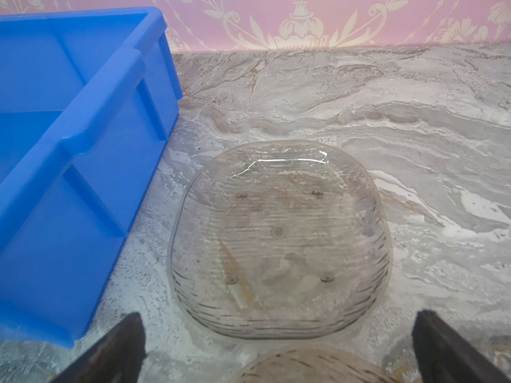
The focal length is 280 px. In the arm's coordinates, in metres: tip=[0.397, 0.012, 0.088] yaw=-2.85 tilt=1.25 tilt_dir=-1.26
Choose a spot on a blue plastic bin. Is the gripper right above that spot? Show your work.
Blue plastic bin: at (32, 106)
Spot straight below the gripper: (284, 375)
Offset right in the image ≈ -0.281 m
Offset up in the image ≈ 0.241 m
Image right, in the arm's axes = (cos(yaw), sin(yaw)) = (cos(-2.85), sin(-2.85)) = (-0.958, -0.287)
Image up, in the arm's axes = (-sin(yaw), cos(yaw)) = (0.287, -0.958)
Move = offset right · image right + offset up · image up = -0.281 · (-0.958, -0.287) + 0.241 · (0.287, -0.958) = (0.338, -0.150) m
Goal = tip + move = (0.397, 0.012) + (0.338, -0.150) = (0.735, -0.138) m
Length of the move = √(0.338² + (-0.150)²) = 0.370 m
Lined up (within 0.02 m)? 0.370 ≥ 0.02, so no
